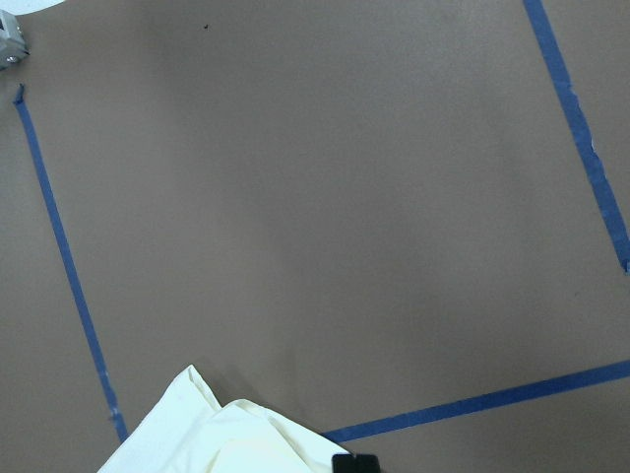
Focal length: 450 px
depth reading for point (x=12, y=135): 15.9 in
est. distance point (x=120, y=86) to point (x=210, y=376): 9.7 in
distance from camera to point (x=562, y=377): 11.3 in
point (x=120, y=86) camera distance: 14.7 in
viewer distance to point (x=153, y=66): 14.4 in
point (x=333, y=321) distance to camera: 12.9 in
